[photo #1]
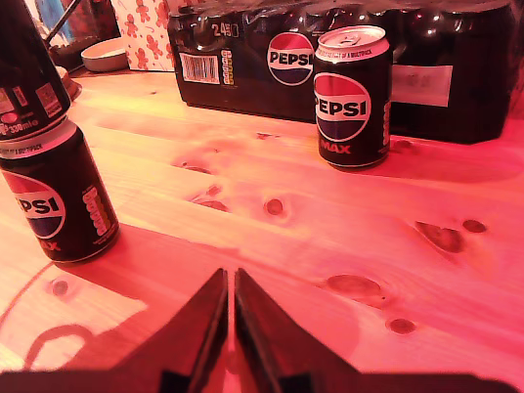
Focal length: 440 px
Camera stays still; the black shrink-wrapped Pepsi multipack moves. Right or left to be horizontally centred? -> left
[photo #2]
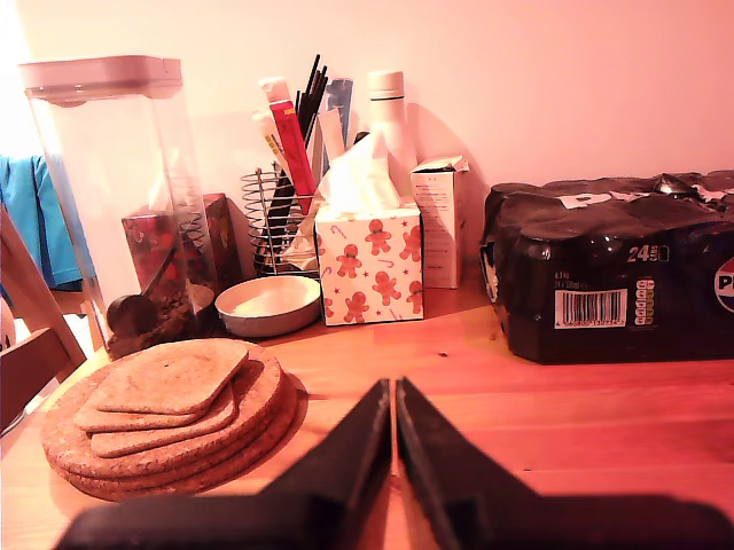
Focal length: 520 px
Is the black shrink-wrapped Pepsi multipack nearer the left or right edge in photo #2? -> right
